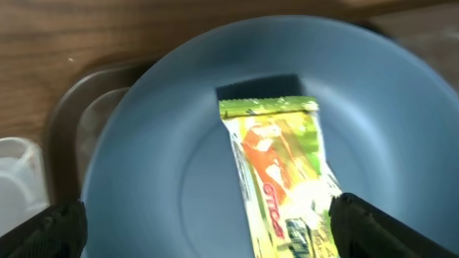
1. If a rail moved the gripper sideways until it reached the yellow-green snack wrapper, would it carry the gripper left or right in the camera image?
right
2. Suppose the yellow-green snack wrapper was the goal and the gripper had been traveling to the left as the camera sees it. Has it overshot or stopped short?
overshot
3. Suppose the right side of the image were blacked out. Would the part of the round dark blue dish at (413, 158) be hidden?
yes
